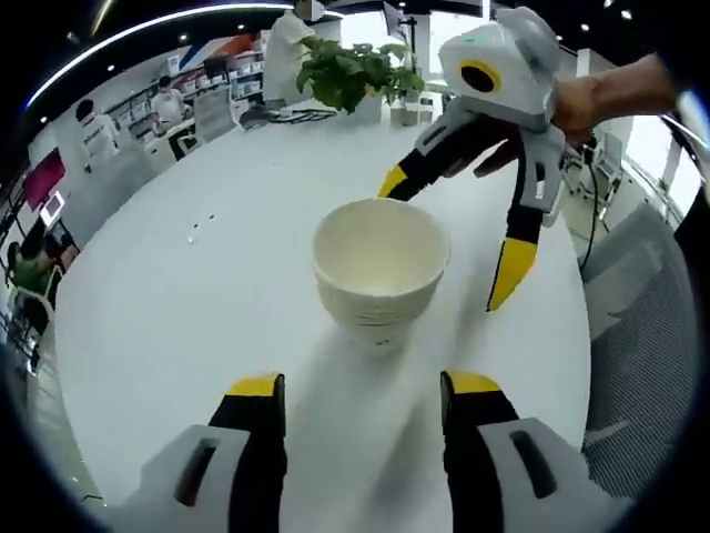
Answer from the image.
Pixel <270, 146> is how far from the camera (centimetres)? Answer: Roughly 56 centimetres from the viewpoint.
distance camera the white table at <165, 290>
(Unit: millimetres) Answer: The white table at <165, 290> sits about 242 millimetres away.
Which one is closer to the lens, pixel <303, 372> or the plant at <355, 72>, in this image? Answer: Should be pixel <303, 372>.
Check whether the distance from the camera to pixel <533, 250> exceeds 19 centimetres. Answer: no
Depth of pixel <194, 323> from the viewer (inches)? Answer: Somewhere near 8 inches.
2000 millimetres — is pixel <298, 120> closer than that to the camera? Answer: yes
